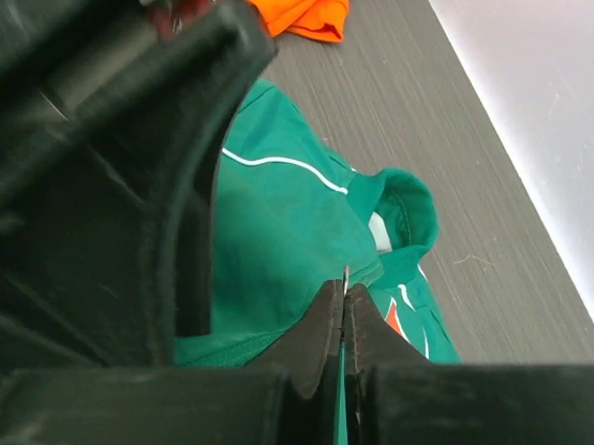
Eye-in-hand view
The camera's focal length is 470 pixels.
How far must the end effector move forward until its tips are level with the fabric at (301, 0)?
around 43.6 cm
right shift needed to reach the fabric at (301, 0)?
no
